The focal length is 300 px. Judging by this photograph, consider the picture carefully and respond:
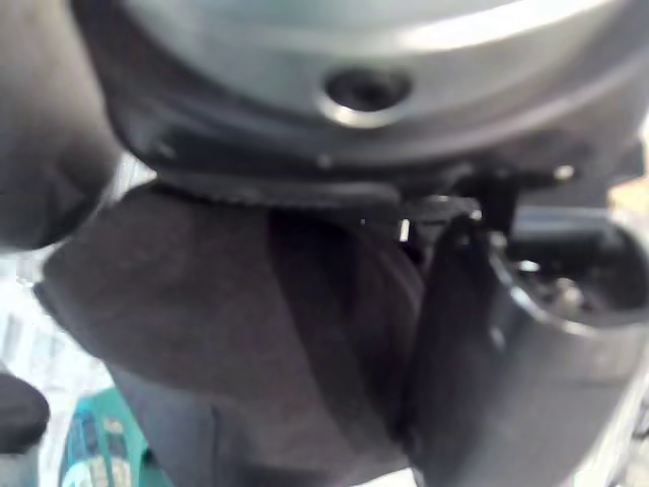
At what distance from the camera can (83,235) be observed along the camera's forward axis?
65 mm

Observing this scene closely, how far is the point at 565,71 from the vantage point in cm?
4.2

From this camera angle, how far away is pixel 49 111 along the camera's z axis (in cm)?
12.1

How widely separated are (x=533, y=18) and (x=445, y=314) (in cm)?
4.7

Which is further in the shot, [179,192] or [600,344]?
[179,192]

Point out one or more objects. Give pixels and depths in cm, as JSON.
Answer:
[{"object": "dark cloth", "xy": [244, 316], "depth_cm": 6.7}]

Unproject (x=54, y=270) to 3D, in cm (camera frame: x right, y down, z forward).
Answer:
(-5.9, 0.2, 6.3)

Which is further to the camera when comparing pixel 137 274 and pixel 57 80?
pixel 57 80

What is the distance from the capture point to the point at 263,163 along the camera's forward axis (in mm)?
55

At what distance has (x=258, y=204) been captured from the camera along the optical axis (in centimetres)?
6.8

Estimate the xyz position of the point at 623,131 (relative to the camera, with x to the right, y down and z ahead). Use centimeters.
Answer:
(4.4, -2.0, 4.5)

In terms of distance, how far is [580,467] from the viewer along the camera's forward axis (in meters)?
0.059

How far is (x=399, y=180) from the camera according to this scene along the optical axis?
5.4 centimetres

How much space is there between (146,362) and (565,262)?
84 mm

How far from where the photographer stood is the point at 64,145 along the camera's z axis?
0.129m

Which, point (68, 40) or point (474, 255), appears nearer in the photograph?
point (474, 255)
